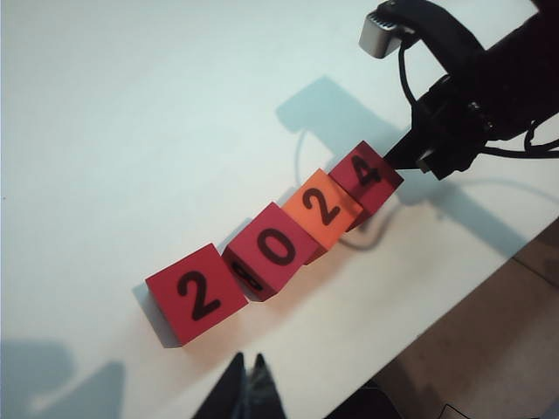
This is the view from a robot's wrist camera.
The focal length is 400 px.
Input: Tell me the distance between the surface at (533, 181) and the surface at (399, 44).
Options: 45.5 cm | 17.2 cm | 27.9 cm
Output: 27.9 cm
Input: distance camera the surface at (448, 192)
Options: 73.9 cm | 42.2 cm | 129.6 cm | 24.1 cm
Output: 42.2 cm
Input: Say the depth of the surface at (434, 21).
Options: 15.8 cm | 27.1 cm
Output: 27.1 cm
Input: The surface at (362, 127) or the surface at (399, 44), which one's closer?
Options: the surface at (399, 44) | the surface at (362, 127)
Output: the surface at (399, 44)
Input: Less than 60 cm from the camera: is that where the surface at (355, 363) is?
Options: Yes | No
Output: Yes
